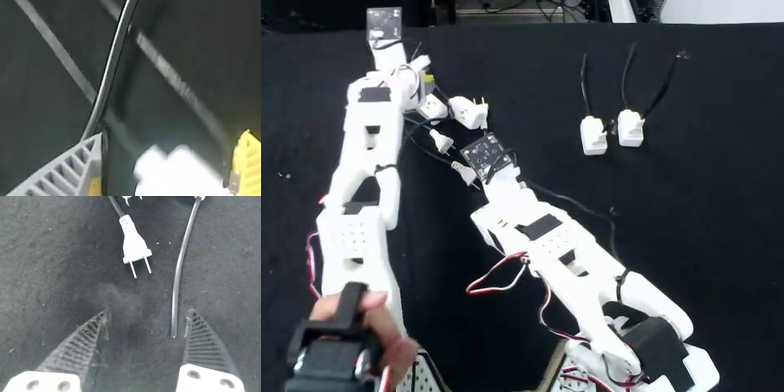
> How much distance lies between the white socket block at pixel (179,191) and pixel (140,21), point to point?
approx. 7.4 centimeters
> Quick one: depth of the white socket block at pixel (179,191)?
approx. 14.9 centimeters
> please estimate depth for pixel (140,21)
approx. 17.3 centimeters
> Give the depth of pixel (10,32) relative to the camera.
approx. 17.6 centimeters
> What is the true 3D distance from pixel (141,119) to pixel (10,32)?
approx. 7.0 centimeters
> How far does pixel (141,119) lie from the point of view of this shot?
approx. 16.2 centimeters
